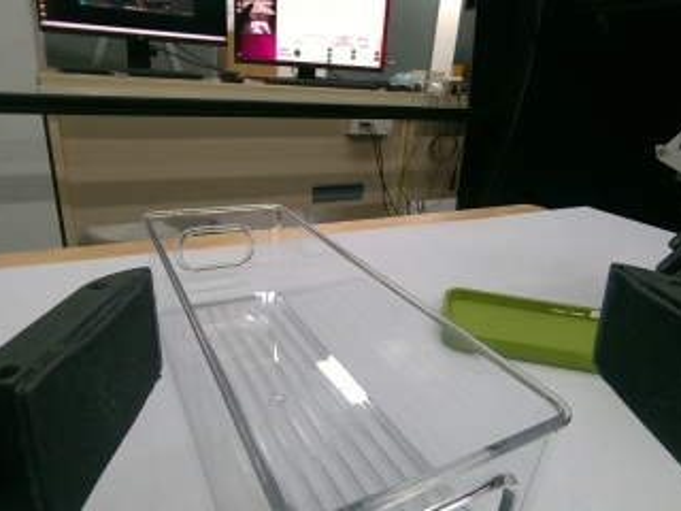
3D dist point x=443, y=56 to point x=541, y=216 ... 3.126 metres.
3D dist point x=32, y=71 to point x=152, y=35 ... 0.542 metres.
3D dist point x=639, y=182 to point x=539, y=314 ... 1.301 metres.
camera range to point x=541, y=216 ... 0.662 metres.
